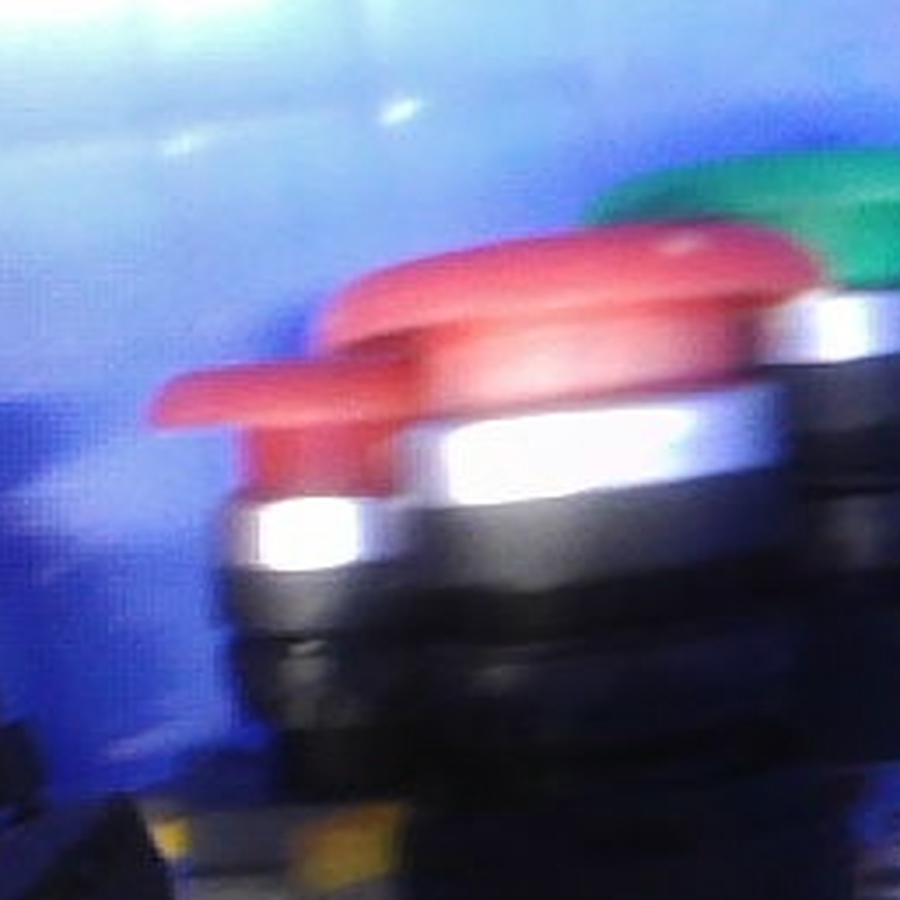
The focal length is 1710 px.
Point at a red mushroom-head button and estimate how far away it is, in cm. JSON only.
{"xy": [621, 309], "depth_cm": 12.1}
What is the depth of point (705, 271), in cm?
11.8
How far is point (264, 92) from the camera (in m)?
0.17
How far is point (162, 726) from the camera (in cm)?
17.4
